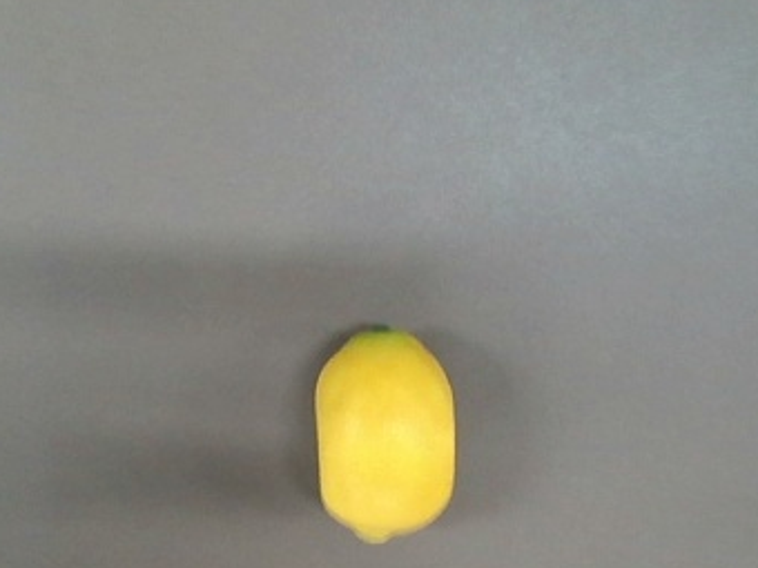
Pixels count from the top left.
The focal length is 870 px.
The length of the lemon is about 86 mm.
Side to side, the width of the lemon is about 54 mm.
